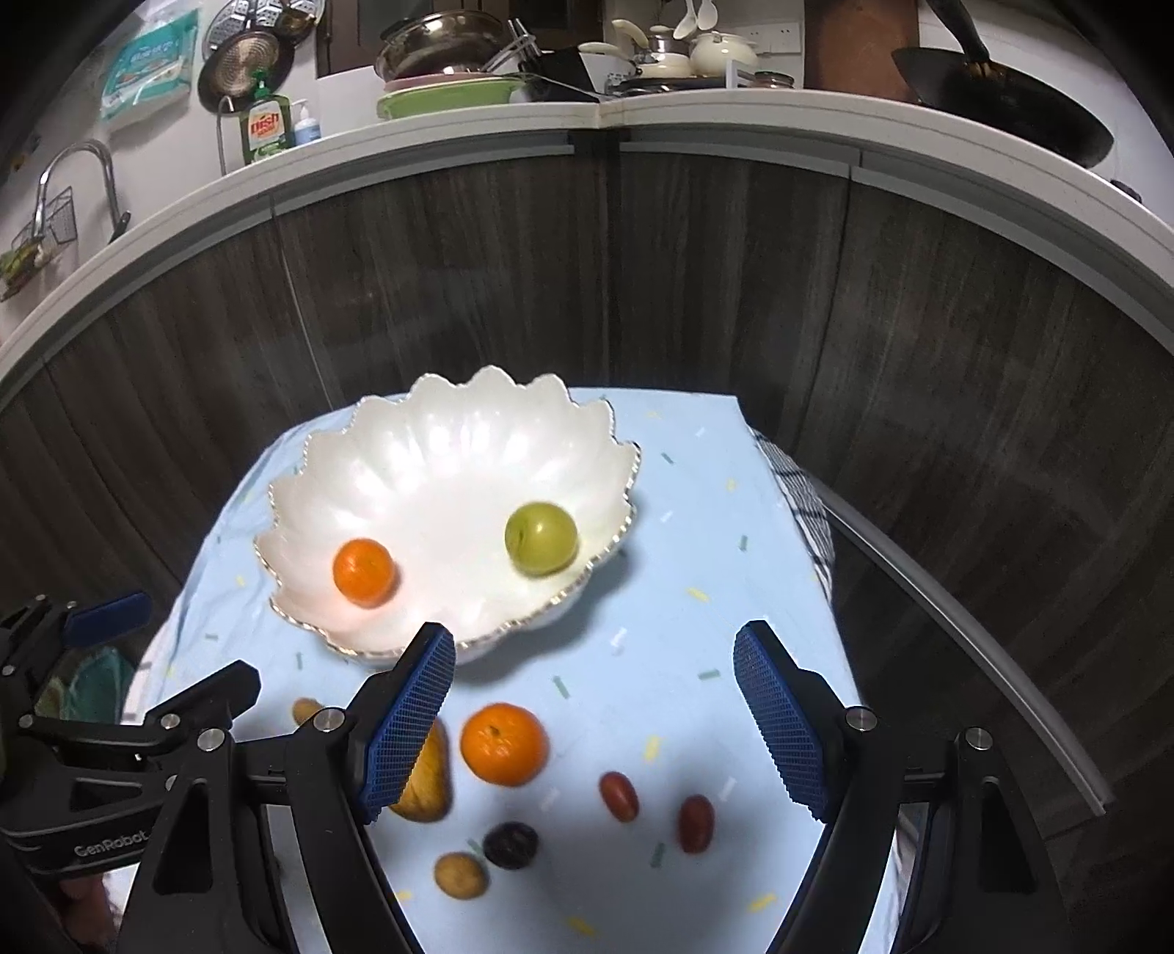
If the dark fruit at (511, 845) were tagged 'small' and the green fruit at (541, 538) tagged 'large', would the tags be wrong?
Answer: no
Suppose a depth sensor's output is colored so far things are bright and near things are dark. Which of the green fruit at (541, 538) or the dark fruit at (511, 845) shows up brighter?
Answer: the green fruit
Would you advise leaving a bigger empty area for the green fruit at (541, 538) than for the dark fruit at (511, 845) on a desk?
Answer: yes
